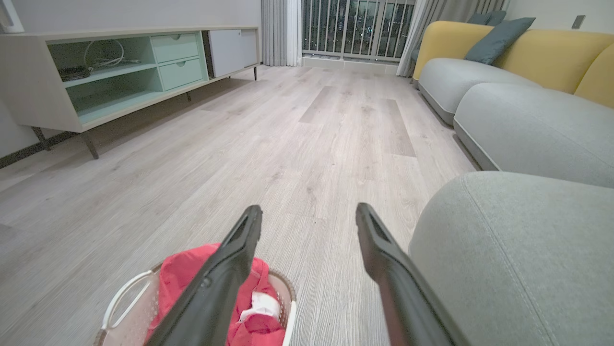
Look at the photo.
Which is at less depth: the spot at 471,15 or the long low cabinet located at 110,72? The long low cabinet located at 110,72 is in front.
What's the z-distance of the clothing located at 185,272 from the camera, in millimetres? Somewhere near 497 millimetres.
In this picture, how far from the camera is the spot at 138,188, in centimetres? 94.9 centimetres or so.
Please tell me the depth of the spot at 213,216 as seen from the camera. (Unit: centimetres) The depth is 83.2 centimetres.
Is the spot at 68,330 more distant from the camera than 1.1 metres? nope
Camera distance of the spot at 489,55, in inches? That's 83.2 inches.
